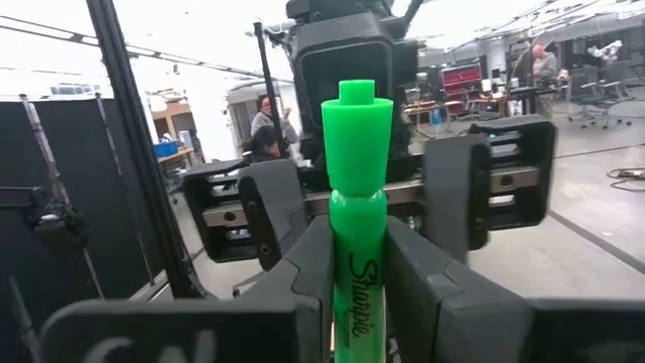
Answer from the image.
**What distance is there between the surface at (215, 19) and the surface at (474, 166)? Reply in plain English.**
Close to 5.49 m.

**Depth to the surface at (480, 79), please. Reply in plain English.**
Close to 5.03 m.

**From where this photo was taken, how far away is the surface at (594, 222)? Reply in plain English.**
Roughly 2.86 m.

